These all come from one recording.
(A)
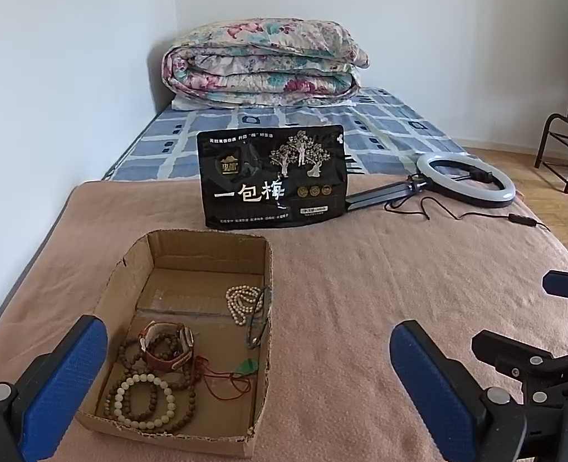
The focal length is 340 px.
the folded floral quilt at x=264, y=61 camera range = 110.7cm
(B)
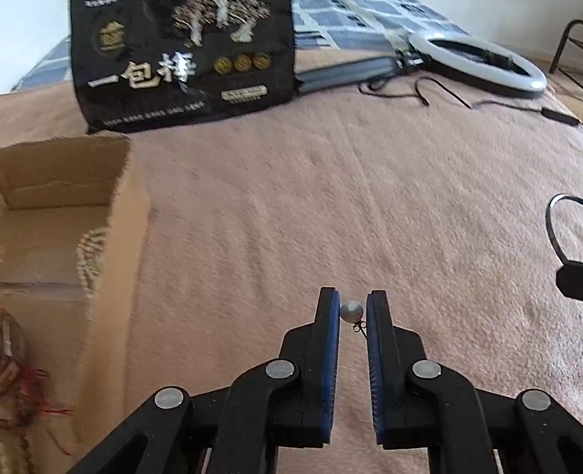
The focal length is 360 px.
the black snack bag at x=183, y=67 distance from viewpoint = 31.6cm
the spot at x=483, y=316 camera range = 20.5cm
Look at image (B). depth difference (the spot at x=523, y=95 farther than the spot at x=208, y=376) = 23.7cm
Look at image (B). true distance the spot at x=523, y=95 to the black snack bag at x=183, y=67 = 46.9cm
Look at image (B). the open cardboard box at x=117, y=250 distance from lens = 18.2cm
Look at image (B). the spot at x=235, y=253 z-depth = 24.0cm
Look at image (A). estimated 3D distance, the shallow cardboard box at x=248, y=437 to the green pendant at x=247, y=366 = 11.5cm
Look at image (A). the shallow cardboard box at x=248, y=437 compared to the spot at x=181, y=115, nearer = the shallow cardboard box at x=248, y=437
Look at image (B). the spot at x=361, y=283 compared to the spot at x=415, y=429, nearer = the spot at x=415, y=429
